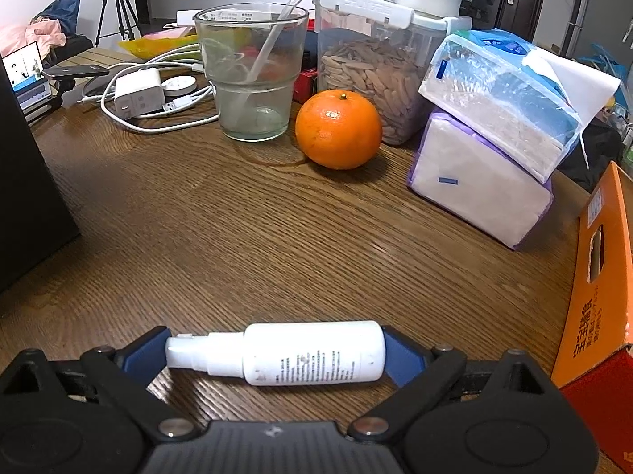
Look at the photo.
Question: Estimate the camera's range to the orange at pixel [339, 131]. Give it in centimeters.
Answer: 21.2 cm

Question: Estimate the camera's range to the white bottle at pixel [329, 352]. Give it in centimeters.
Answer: 13.1 cm

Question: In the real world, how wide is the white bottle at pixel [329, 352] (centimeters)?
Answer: 2.7 cm

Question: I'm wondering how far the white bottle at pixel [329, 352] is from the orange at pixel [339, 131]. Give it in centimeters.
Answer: 14.7 cm

